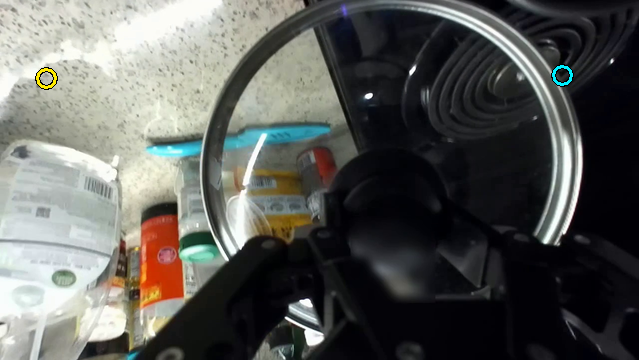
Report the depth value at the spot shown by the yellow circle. Approx. 297mm.
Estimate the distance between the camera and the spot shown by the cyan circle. Approx. 358mm.
